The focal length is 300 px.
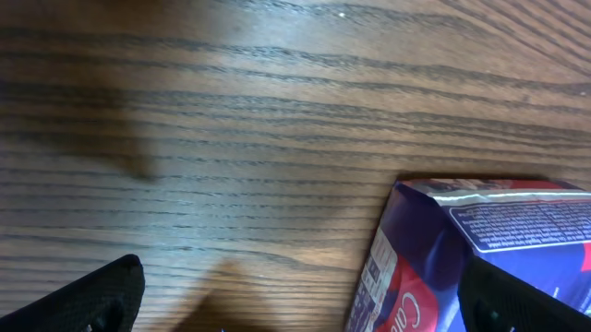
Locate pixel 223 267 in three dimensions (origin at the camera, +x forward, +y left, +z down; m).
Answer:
(0.143, 0.035, 0.048)

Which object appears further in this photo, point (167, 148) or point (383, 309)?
point (383, 309)

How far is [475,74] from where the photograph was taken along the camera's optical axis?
135 mm

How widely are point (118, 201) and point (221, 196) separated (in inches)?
1.52

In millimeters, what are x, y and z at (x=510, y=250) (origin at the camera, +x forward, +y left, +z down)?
(105, -75, 29)

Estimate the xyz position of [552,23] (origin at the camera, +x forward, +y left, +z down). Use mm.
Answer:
(135, -116, -65)

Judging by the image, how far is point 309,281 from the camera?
16.4 cm

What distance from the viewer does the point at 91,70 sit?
9.4 cm

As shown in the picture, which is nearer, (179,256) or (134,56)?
(134,56)

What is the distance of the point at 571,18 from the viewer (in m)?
0.137

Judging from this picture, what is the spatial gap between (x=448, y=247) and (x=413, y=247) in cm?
1.9

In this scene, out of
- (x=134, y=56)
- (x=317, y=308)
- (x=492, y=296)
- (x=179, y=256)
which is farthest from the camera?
(x=317, y=308)

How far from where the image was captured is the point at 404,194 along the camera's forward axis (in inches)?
5.50

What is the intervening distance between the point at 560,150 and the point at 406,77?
12.4 centimetres

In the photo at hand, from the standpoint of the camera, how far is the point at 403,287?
0.129m

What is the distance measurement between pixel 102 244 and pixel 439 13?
164 mm

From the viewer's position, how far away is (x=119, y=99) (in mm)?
100

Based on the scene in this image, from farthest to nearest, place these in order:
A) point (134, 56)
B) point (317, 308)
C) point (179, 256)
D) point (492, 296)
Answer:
point (317, 308) > point (179, 256) > point (134, 56) > point (492, 296)

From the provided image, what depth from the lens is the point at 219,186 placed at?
0.124 metres

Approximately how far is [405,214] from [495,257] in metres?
0.040

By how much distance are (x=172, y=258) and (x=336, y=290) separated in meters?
0.093

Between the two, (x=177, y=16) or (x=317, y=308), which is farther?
(x=317, y=308)

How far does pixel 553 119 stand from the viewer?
16.3cm
